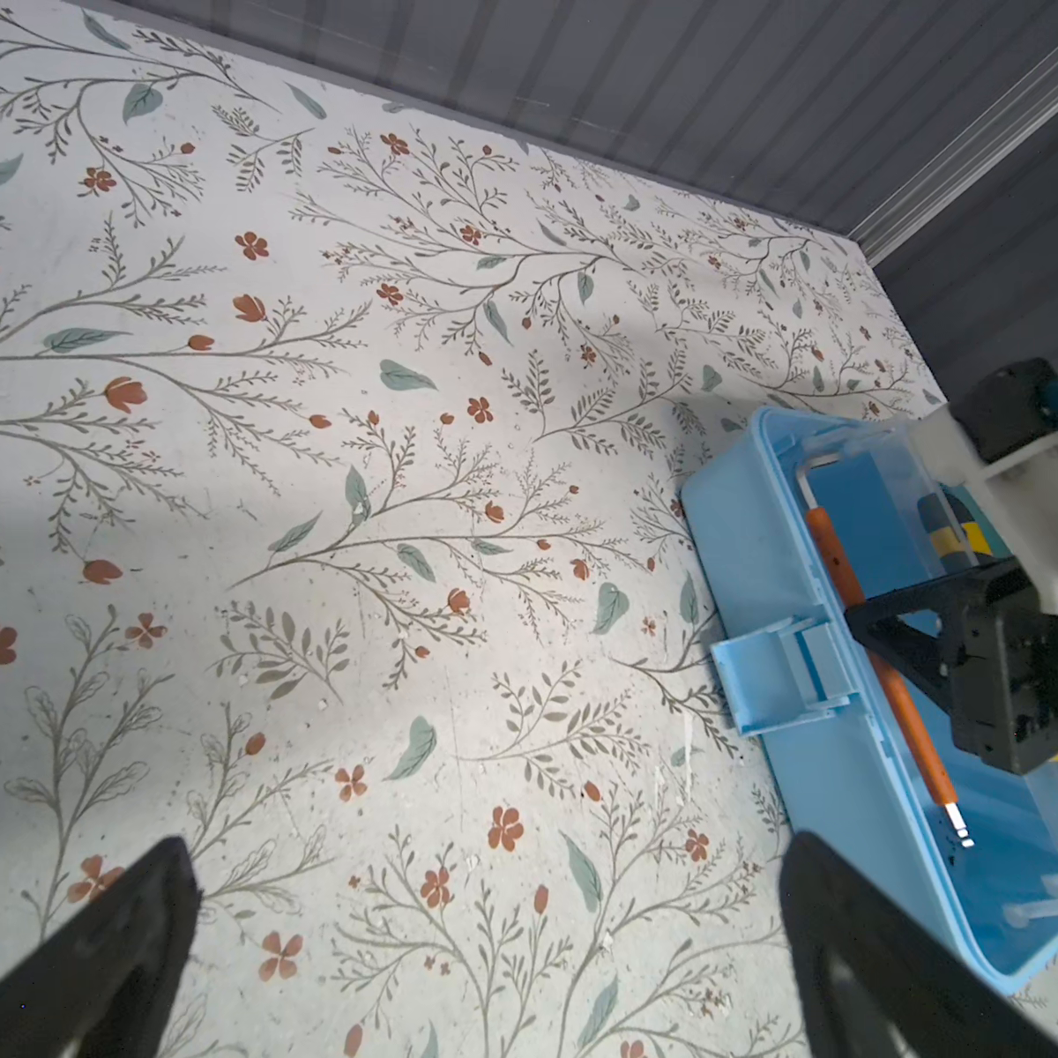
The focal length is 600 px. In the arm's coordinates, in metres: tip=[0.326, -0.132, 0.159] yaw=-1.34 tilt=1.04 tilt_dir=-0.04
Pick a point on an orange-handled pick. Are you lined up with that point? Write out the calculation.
Orange-handled pick: at (829, 545)
Spot straight below the gripper: (307, 886)
Offset right in the picture ≈ 0.253 m
Offset up in the picture ≈ 0.153 m
Picture right, in the arm's axes = (cos(yaw), sin(yaw)) = (cos(-1.34), sin(-1.34)) = (0.229, -0.973)
Picture up, in the arm's axes = (-sin(yaw), cos(yaw)) = (0.973, 0.229)
Move = offset right × picture right + offset up × picture up = 0.253 × (0.229, -0.973) + 0.153 × (0.973, 0.229) = (0.207, -0.211) m
Target = tip + move = (0.326, -0.132) + (0.207, -0.211) = (0.533, -0.343) m
Distance to move = √(0.207² + (-0.211)²) = 0.296 m
Lined up (within 0.02 m)? 0.296 ≥ 0.02, so no
